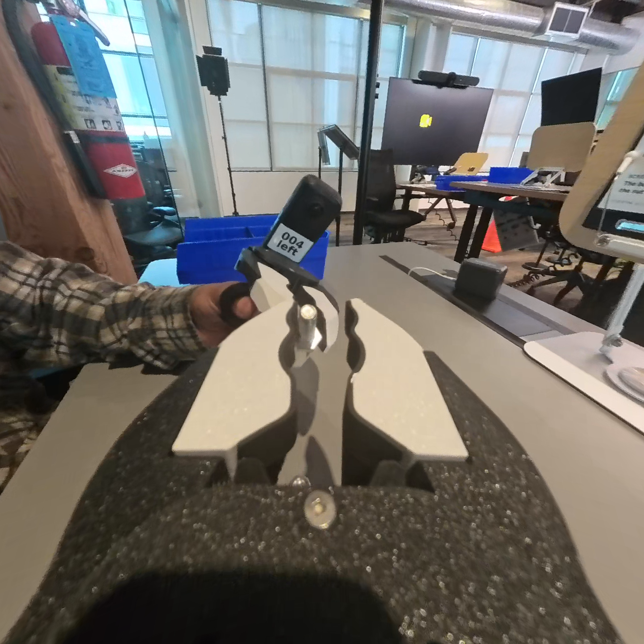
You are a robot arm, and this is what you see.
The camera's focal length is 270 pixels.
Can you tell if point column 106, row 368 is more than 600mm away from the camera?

No

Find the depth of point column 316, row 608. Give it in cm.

3.9cm

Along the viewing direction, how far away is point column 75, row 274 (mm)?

344mm

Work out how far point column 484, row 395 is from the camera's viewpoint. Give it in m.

0.311m

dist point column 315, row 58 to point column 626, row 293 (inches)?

221.0in

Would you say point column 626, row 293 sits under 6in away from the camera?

No

